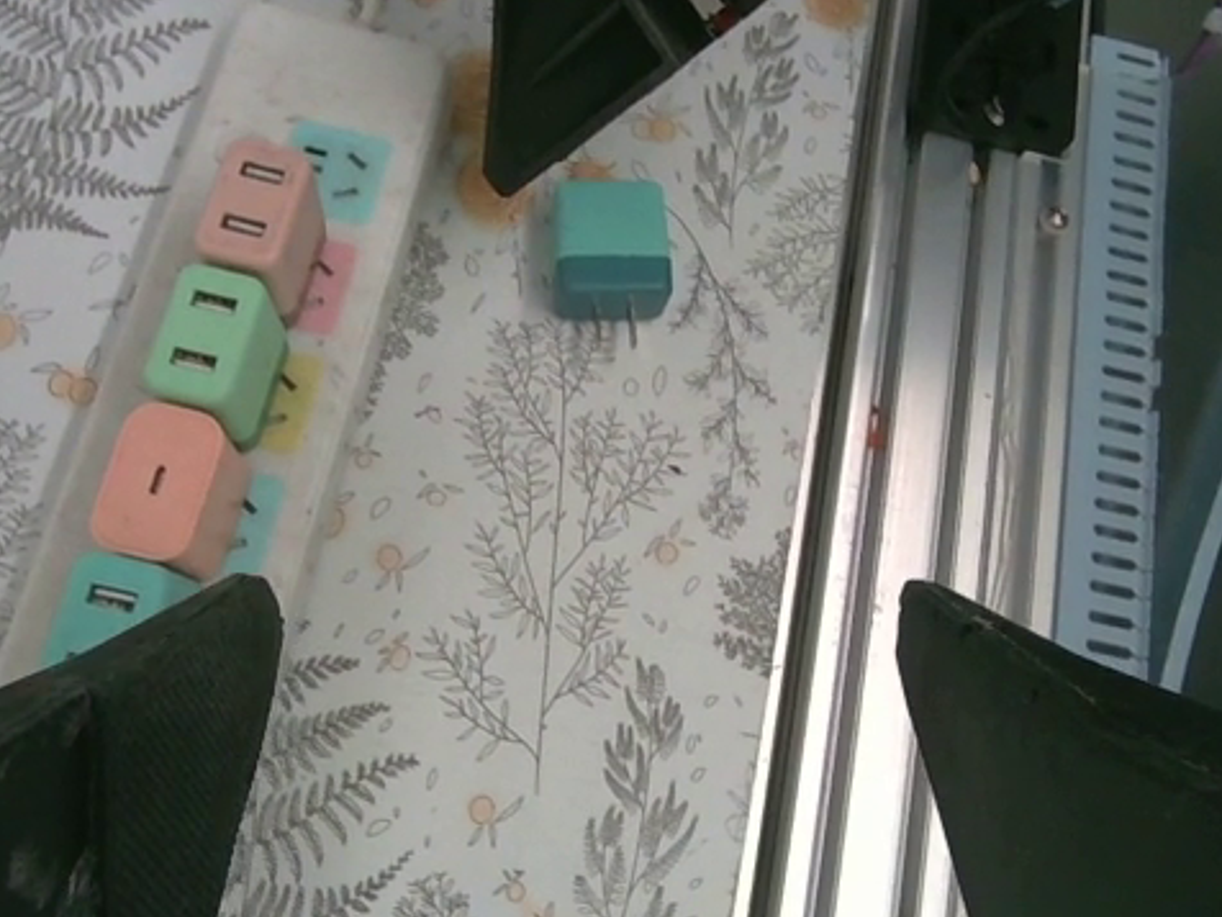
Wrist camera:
If you swept your eyes down from the top edge of the picture, which of the teal cube-shaped plug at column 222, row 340 or the white plastic power strip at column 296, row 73 would you come to first?
the white plastic power strip
In standard image coordinates, is the x value of the white plastic power strip greater than half the image width?
no
If the teal cube-shaped plug were knocked straight sideways toward the farther of the photo's left and right edges, which edge would it head for, right or left?
right
Stitching this image onto the left end of a panorama, would the teal cube-shaped plug sit nearer the stitch line than the far edge?
no
If the white plastic power strip were slid sideways to the farther side edge of the photo, which edge would it reach, left or right?
right
